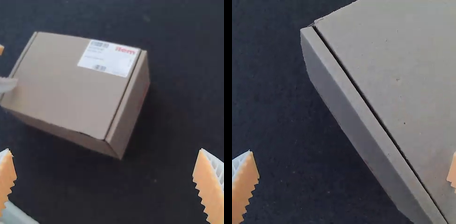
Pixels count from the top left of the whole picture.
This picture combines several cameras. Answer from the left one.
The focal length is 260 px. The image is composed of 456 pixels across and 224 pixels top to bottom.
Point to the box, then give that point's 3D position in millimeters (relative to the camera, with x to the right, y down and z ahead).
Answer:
[70, 88], at (-51, -29, 314)

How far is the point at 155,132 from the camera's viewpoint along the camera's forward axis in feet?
1.18

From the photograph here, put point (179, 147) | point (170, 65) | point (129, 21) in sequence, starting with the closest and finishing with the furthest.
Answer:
1. point (179, 147)
2. point (170, 65)
3. point (129, 21)

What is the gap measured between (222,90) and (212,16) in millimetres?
165

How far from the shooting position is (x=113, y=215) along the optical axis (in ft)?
1.06

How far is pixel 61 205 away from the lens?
1.114ft

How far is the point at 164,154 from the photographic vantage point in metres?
0.34

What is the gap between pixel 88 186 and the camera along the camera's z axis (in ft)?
1.13

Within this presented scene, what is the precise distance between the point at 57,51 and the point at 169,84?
0.17m

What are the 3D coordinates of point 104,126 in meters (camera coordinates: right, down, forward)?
(-0.008, 0.016, 0.285)

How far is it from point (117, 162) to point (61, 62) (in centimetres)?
15.5

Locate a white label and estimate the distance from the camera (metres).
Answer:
[107,51], 0.327 metres

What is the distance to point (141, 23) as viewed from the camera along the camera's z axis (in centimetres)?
44.2

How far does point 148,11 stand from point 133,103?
8.75 inches

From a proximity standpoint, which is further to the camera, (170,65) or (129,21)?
(129,21)

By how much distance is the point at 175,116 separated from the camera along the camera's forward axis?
36.3 cm

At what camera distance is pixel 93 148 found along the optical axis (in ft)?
1.15

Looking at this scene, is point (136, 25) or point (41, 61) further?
point (136, 25)

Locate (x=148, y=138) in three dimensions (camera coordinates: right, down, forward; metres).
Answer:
(0.051, 0.037, 0.358)
